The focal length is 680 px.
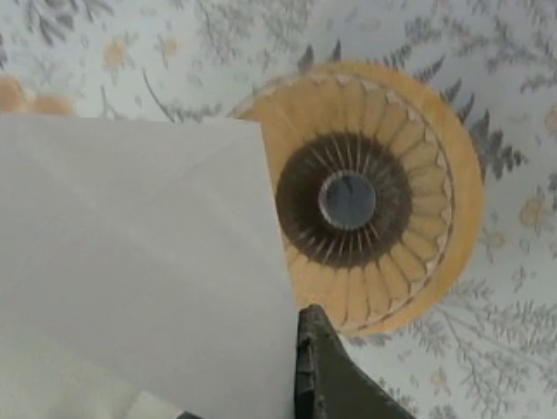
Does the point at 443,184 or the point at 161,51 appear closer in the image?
the point at 443,184

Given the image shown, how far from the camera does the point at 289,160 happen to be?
0.301 meters

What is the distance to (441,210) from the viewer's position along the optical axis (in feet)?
0.935

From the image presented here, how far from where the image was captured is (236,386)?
0.095 meters

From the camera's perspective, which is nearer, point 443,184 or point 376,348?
point 443,184

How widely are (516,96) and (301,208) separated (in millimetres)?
187

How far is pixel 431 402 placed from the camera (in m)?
0.430

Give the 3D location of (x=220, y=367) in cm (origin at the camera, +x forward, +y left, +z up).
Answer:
(10.3, 0.9, -2.4)

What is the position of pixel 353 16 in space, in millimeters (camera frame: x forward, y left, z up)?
(437, -48, 123)

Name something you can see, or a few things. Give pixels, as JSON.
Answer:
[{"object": "thin white paper cone filter", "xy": [14, 253]}]

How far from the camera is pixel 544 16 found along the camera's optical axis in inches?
16.13

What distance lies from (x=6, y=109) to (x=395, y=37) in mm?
281

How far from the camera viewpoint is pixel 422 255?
285 mm

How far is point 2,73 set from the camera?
497 mm

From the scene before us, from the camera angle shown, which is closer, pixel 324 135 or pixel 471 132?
pixel 324 135

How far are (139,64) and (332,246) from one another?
0.779ft

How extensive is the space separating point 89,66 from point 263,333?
1.327ft

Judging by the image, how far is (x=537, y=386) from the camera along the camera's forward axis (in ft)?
1.361
